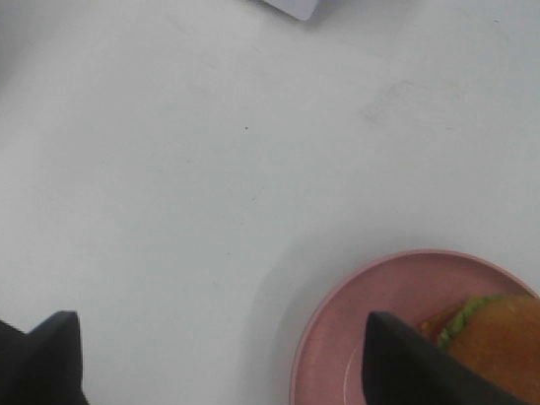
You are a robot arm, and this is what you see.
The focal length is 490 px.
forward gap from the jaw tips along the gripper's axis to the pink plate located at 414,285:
22.0cm.
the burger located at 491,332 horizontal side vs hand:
Right.
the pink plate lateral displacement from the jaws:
Right: 14.5cm.
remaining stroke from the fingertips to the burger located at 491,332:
13.4cm.
